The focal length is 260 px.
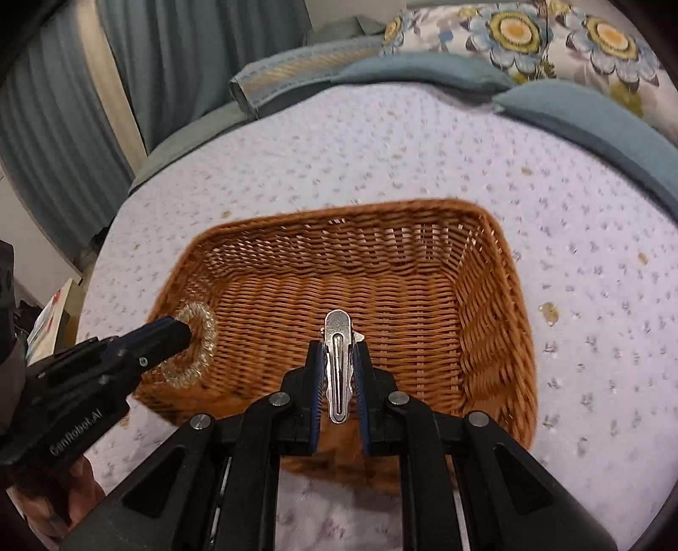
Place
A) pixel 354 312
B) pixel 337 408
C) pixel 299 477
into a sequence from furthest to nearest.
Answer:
pixel 354 312, pixel 299 477, pixel 337 408

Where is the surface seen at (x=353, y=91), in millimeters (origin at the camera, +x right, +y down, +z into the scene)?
(48, -614, 676)

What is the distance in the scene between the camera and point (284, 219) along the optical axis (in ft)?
0.741

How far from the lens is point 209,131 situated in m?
1.035

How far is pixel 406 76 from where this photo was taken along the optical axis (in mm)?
553

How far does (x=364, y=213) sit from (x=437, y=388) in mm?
144

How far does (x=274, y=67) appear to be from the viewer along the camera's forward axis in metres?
0.729

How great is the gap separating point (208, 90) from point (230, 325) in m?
2.183

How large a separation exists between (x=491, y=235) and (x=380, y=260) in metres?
0.097

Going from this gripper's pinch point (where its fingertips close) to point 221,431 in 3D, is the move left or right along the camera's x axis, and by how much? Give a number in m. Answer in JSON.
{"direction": "left", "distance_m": 0.038}

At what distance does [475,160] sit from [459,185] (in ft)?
0.280

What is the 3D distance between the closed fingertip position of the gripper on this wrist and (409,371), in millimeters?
68

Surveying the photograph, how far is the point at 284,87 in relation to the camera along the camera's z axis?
2.550 ft

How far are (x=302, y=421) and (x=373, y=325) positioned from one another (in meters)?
0.130

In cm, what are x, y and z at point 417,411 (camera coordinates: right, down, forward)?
(2.5, 4.1, 7.3)

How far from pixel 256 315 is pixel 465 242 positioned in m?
0.190

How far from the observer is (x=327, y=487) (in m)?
0.138

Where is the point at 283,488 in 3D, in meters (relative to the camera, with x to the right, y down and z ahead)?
(-0.039, 0.149, 0.141)

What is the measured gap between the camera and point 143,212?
51.8cm

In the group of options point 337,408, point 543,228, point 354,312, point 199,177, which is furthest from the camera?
point 199,177

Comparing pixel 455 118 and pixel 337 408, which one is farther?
pixel 455 118

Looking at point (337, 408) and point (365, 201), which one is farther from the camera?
point (365, 201)

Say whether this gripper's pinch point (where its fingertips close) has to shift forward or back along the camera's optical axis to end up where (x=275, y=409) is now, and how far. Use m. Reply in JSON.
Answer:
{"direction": "back", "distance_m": 0.056}

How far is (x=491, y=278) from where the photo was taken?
14.7cm

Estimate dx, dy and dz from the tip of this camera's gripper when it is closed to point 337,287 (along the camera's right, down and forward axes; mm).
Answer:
(-2, -32, 101)

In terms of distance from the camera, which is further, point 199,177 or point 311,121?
point 311,121

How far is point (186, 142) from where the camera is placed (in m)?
1.049
